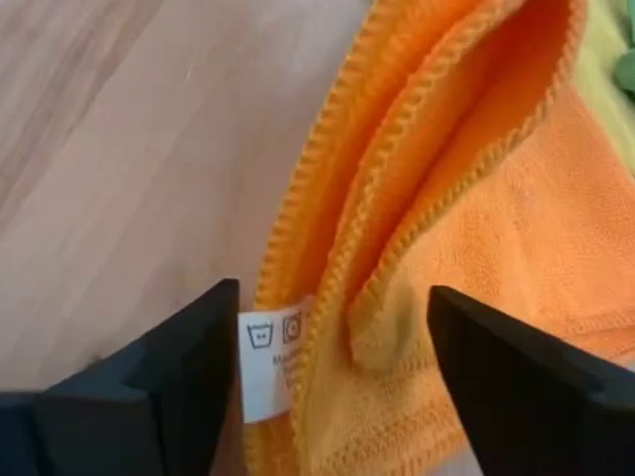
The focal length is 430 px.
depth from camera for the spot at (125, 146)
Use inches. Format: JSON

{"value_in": 3.6}

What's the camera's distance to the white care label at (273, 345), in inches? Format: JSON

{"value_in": 3.2}

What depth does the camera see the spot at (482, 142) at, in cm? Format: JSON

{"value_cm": 8.9}

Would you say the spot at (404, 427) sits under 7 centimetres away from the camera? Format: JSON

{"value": false}

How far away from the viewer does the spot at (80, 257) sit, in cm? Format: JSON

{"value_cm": 8.2}

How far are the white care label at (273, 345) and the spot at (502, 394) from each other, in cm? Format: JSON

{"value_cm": 4.0}

